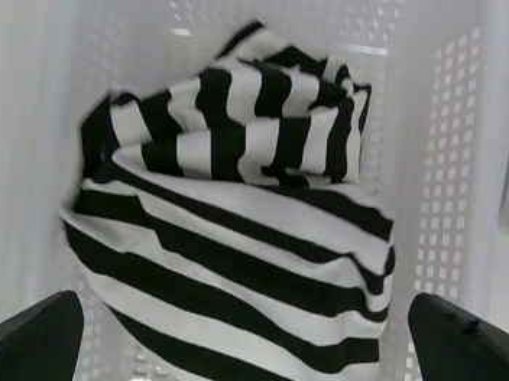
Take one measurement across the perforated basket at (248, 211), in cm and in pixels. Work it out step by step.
Real span ≈ 26.3 cm
Edges: (34, 190), (494, 236)
Span in the image = √((494 − 34)² + (236 − 190)²) = 462 px
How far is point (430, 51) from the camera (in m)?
0.383
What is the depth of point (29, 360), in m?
0.115
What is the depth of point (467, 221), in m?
0.326
